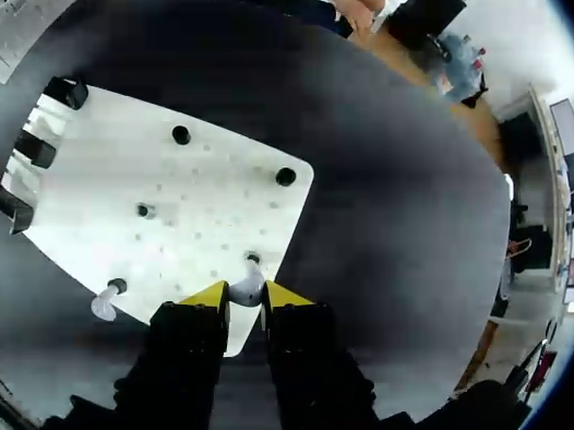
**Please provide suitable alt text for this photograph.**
A gripper with yellow-tipped fingers holds a small white object over a white pegboard on a dark table.

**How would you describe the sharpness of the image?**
The image is somewhat soft and blurry, with little fine detail visible.

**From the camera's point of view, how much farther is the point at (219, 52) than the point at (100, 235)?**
1.6in

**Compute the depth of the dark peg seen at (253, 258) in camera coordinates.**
6.0in

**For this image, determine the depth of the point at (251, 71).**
6.9in

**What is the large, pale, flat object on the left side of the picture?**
A white board with dark pegs

